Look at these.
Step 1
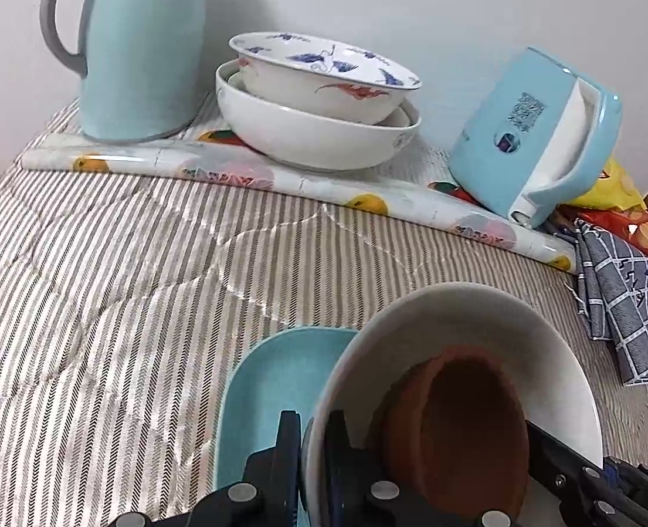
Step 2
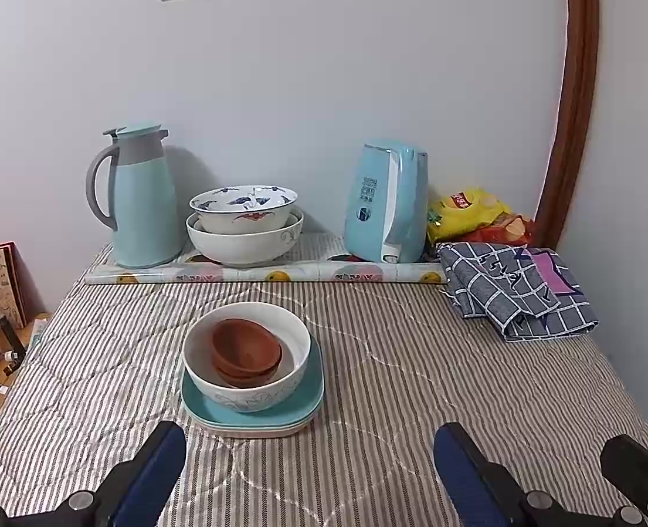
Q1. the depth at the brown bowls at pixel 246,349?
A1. Somewhere near 0.350 meters.

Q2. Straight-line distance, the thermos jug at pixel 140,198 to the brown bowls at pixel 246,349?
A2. Close to 0.339 meters.

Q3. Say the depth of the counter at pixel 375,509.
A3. About 0.254 meters.

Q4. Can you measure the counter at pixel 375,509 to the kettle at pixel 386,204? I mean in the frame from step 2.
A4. That's roughly 0.438 meters.

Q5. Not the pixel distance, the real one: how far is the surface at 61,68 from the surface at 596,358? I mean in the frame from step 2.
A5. I get 1.102 meters.

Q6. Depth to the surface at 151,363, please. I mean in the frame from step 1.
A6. I'd say 0.188 meters.

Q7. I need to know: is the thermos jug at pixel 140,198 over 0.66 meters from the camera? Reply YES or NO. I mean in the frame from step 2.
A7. NO

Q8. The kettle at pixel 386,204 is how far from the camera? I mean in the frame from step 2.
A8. About 0.566 meters.

